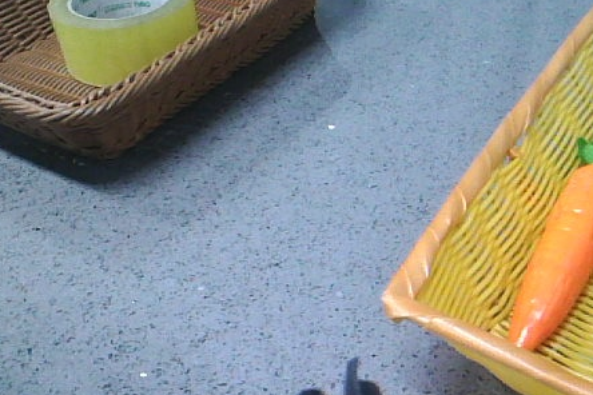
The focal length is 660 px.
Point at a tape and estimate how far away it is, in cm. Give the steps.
Location: (122, 23)
Edges: (59, 43), (194, 0)
Span in the image = √((194 − 59)² + (43 − 0)²) = 142 px
Real span ≈ 10.7 cm
Distance = focal length × real span ÷ span in the image = 660 × 10.7 ÷ 142 = 49.7 cm
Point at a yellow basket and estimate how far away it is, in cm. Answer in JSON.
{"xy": [440, 254], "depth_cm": 30.3}
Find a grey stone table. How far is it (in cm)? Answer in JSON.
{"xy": [227, 260], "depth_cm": 39.5}
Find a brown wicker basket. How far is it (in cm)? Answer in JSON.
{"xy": [227, 54], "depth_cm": 50.4}
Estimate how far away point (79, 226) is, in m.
0.423
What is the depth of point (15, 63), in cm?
55.9
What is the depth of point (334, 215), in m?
0.420
